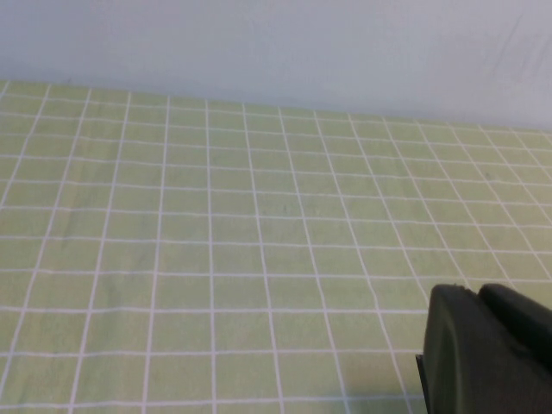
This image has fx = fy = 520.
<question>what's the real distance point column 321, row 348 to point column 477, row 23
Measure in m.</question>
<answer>0.469 meters</answer>
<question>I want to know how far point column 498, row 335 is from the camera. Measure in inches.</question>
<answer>3.5 inches</answer>
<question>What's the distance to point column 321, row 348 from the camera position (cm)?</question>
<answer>41.8 centimeters</answer>
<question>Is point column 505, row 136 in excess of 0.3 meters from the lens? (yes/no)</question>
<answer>yes</answer>
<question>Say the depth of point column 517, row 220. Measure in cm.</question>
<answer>58.6 centimeters</answer>
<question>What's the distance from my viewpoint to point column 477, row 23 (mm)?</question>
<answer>652 millimeters</answer>
